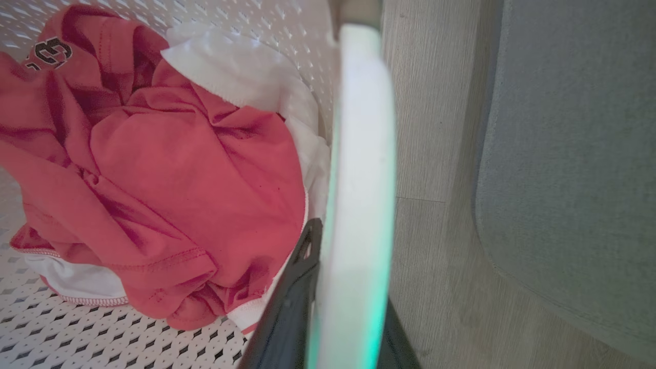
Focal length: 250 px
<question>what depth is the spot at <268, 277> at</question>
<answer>161mm</answer>
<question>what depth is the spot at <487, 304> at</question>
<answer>373mm</answer>
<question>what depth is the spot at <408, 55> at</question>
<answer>386mm</answer>
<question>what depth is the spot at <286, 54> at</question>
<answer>163mm</answer>
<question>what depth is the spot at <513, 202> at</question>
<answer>200mm</answer>
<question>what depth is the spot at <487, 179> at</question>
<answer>235mm</answer>
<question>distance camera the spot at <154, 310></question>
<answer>154mm</answer>
